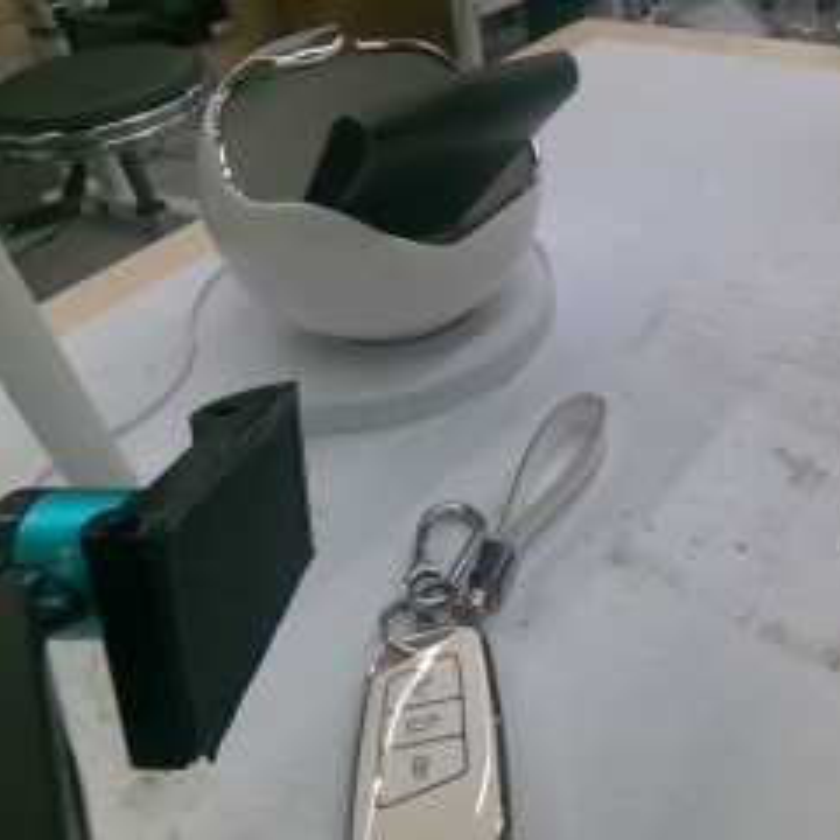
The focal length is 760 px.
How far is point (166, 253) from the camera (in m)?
0.447
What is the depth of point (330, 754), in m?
0.205
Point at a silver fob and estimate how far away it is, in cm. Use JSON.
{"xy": [428, 771], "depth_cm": 18.6}
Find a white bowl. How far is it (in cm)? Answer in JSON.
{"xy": [362, 285], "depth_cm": 27.0}
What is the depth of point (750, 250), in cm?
38.2
